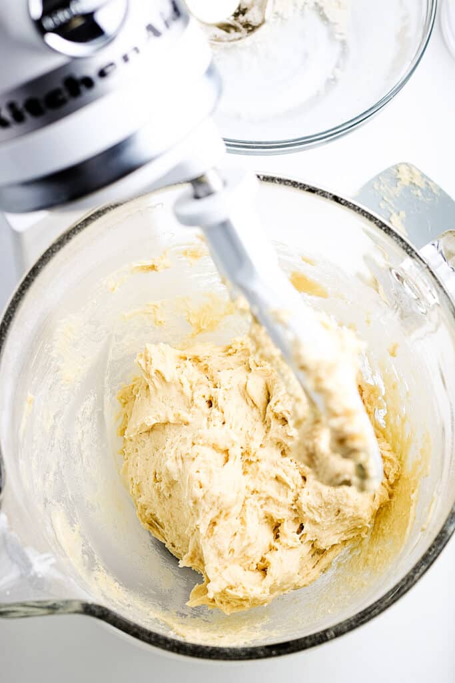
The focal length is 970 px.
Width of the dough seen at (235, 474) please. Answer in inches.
5.9

